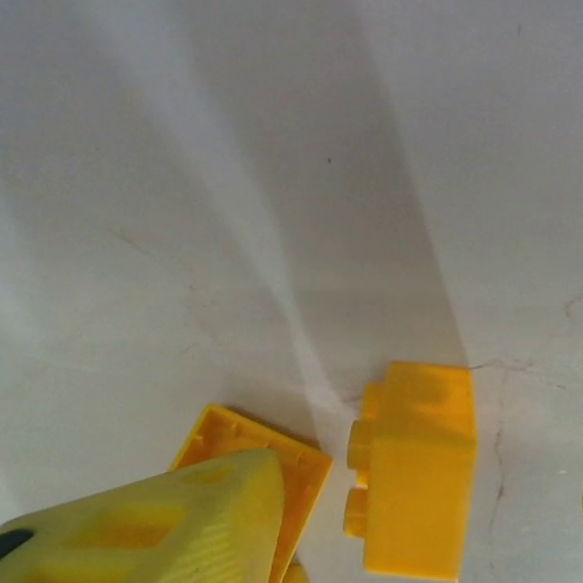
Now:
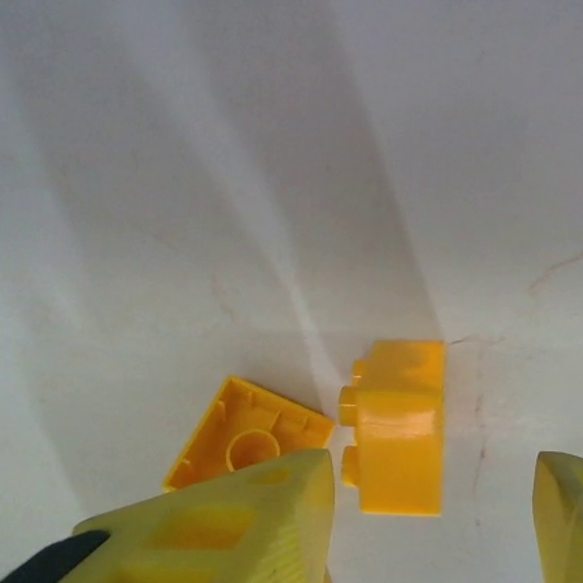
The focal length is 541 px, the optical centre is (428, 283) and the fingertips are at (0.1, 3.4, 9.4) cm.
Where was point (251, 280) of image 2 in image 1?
[236, 290]
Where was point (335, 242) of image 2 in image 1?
[338, 246]
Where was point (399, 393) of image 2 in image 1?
[414, 425]
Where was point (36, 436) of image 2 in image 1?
out of view
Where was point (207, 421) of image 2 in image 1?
[183, 460]
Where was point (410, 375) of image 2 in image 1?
[427, 405]
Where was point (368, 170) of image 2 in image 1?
[381, 161]
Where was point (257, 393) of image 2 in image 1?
[241, 423]
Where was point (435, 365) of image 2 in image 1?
[457, 394]
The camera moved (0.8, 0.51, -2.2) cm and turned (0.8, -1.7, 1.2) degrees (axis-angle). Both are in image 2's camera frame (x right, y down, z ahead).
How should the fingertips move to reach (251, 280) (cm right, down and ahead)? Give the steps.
In image 1: (236, 290)
Lens distortion: small
Corrected for the turn = (236, 290) rotated by (-0.8, 1.7, -1.2) degrees = (254, 301)
Parallax in y = 301 − 280 = 21 px
Pixels from centre = 301 − 283 = 18 px
Depth = (focal length × move down − pixels from centre × move ahead) / parallax = (541 × 0.51 − 18 × (-2.2)) / 21 = (275.91 − (-39.6)) / 21 = 315.51 / 21 = 15.0 cm
Right of the camera = (x − centre x) × depth / focal length = (251 − 428) × 15.0 / 541 = -4.9 cm
Down from the camera = (y − centre y) × depth / focal length = (280 − 283) × 15.0 / 541 = -0.1 cm
Offset = (right, down, depth) − fingertips = (-4.9, -0.1, 15.0) − (0.1, 3.4, 9.4) = (-5.0, -3.5, 5.6) cm
Between the fingers? no
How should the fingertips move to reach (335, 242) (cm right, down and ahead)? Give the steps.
In image 1: (338, 246)
Lens distortion: small
Corrected for the turn = (338, 246) rotated by (-0.8, 1.7, -1.2) degrees = (354, 255)
Parallax in x = 354 − 335 = 19 px
Pixels from centre = 354 − 428 = -74 px
Depth = (focal length × move right − pixels from centre × move ahead) / parallax = (541 × 0.8 − (-74) × (-2.2)) / 19 = (432.8 − 162.8) / 19 = 270 / 19 = 14.2 cm
Right of the camera = (x − centre x) × depth / focal length = (335 − 428) × 14.2 / 541 = -2.4 cm
Down from the camera = (y − centre y) × depth / focal length = (242 − 283) × 14.2 / 541 = -1.1 cm
Offset = (right, down, depth) − fingertips = (-2.4, -1.1, 14.2) − (0.1, 3.4, 9.4) = (-2.5, -4.5, 4.8) cm
Between the fingers? no
